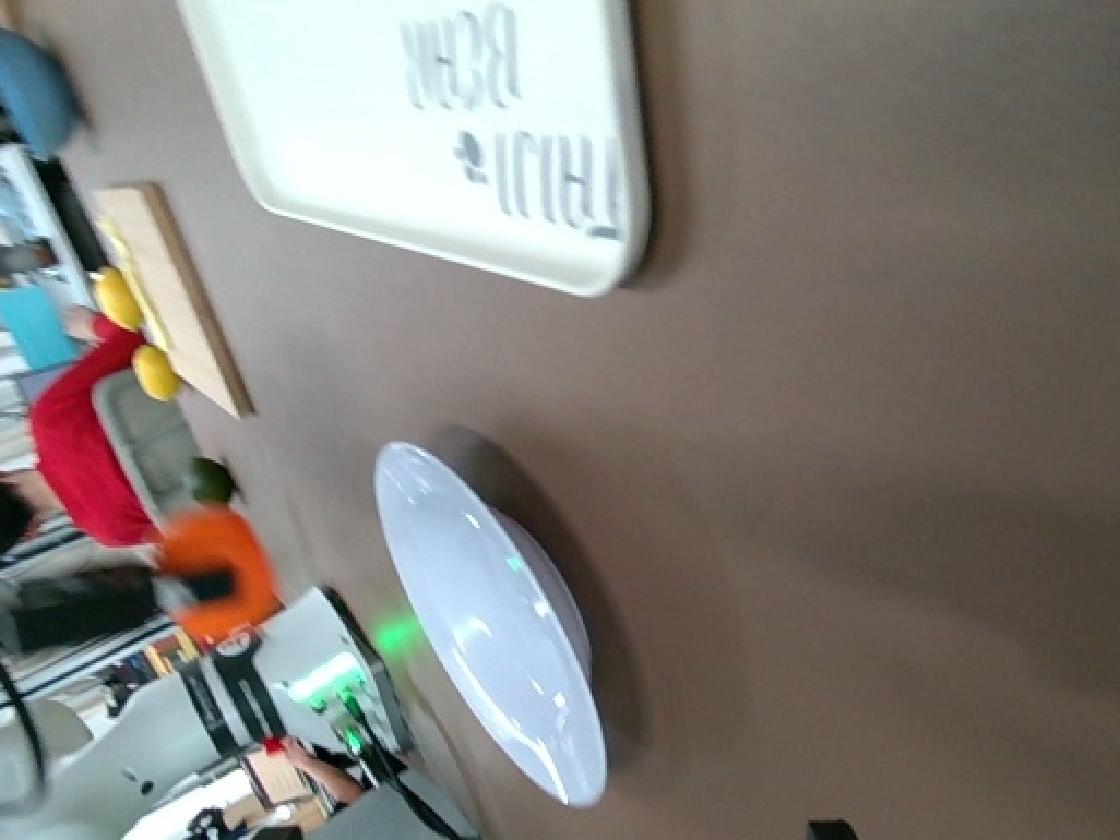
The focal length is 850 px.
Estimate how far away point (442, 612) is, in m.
0.53
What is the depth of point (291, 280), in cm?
57.5
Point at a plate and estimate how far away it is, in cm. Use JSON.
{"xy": [490, 598], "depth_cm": 49.1}
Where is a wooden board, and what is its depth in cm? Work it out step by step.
Position in the image: (132, 212)
Edges: (122, 189), (215, 403)
Size in pixels = sqrt((215 - 122)**2 + (403 - 189)**2) = 233 px
Actual size ~ 23.9 cm
Distance = focal length * actual size / size in pixels = 850 * 23.9 / 233 = 87.2 cm
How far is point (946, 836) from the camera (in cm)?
26.9
